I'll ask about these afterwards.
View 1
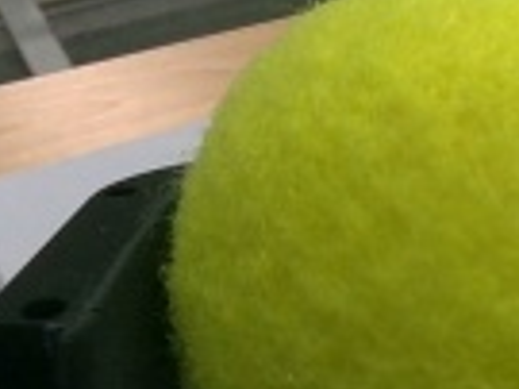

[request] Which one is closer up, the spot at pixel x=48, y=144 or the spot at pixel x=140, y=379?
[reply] spot at pixel x=140, y=379
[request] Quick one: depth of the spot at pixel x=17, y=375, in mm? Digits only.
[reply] 79
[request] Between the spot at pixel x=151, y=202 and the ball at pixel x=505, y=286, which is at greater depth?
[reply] spot at pixel x=151, y=202
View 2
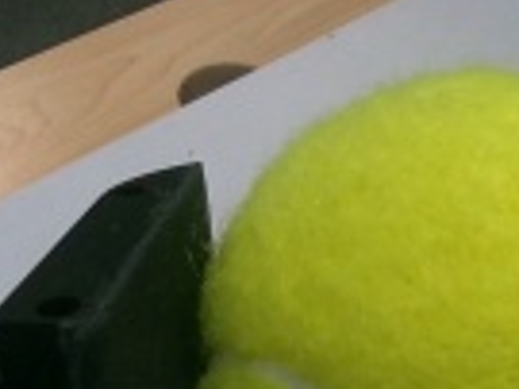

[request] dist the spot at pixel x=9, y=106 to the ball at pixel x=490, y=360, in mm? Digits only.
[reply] 392
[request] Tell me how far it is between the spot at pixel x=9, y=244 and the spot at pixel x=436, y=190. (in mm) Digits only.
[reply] 281
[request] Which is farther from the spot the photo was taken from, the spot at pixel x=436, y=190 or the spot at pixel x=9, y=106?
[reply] spot at pixel x=9, y=106
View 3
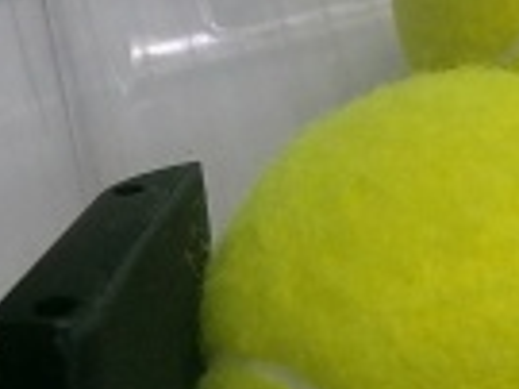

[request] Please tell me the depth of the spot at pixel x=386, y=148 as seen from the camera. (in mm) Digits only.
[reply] 92
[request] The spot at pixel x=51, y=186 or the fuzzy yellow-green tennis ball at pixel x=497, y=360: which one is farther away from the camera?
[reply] spot at pixel x=51, y=186
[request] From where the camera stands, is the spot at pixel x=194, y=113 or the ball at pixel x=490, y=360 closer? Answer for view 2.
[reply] ball at pixel x=490, y=360
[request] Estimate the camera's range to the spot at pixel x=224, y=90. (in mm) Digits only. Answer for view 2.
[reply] 410
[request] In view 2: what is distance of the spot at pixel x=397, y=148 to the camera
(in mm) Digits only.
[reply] 91
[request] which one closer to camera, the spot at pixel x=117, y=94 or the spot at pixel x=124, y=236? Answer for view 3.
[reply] spot at pixel x=124, y=236
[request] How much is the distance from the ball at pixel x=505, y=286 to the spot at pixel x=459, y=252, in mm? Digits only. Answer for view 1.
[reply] 5
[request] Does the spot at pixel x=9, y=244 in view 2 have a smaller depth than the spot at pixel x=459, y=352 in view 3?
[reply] nope
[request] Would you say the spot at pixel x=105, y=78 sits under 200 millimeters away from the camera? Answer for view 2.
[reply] nope
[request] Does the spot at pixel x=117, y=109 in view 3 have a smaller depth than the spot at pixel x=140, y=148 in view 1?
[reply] yep
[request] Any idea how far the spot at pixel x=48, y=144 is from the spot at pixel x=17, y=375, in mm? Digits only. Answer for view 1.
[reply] 379
